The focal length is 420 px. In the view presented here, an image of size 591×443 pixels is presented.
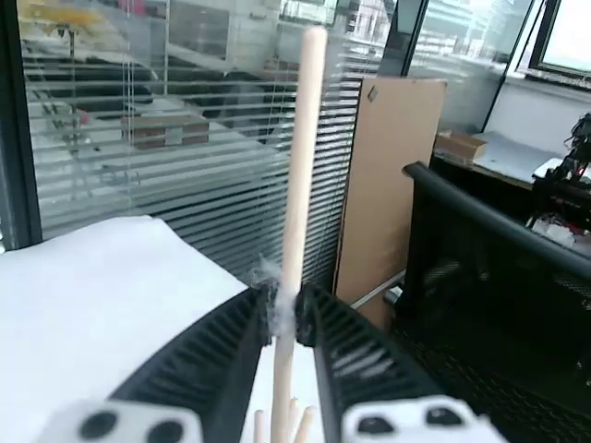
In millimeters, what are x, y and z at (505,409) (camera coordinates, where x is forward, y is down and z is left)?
(658, 296, -317)

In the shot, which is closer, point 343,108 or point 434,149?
point 343,108

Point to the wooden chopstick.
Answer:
(299, 166)

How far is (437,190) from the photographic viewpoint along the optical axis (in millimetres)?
536

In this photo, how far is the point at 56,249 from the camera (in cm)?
58.1

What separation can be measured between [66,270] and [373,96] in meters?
0.836

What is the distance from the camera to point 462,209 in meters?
0.499

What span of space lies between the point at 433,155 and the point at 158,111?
3.889 feet

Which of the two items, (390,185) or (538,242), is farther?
(390,185)

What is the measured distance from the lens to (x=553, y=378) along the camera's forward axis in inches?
23.26

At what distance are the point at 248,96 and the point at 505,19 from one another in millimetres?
1373

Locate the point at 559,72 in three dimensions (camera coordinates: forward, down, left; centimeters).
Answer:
(188.6, -67.6, -115.2)

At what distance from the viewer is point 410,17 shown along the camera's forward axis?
3.731 ft

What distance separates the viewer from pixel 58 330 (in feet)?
1.538

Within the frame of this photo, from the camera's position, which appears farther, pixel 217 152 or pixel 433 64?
pixel 433 64

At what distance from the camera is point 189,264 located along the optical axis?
61.2 cm

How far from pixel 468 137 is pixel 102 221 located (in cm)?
144.4

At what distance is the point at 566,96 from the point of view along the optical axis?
5.983ft
